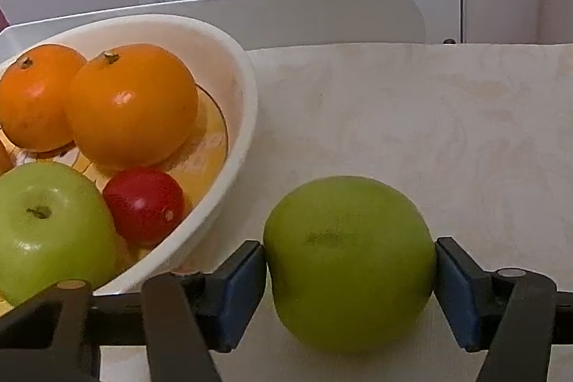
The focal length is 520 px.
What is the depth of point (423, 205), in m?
0.203
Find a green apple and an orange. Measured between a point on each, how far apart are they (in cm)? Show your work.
Green apple: at (351, 249), depth ~ 13.0 cm
Orange: at (133, 98), depth ~ 19.8 cm
Gap across the image ~ 9.8 cm
Depth gap = 19.8 - 13.0 = 6.8 cm
Straight-line distance = sqrt(gap across the image**2 + depth gap**2) = sqrt(9.8**2 + 6.8**2) = 11.9 cm
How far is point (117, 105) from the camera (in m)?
0.197
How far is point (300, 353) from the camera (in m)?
0.163
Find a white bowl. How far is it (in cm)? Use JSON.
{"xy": [219, 63], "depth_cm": 24.5}
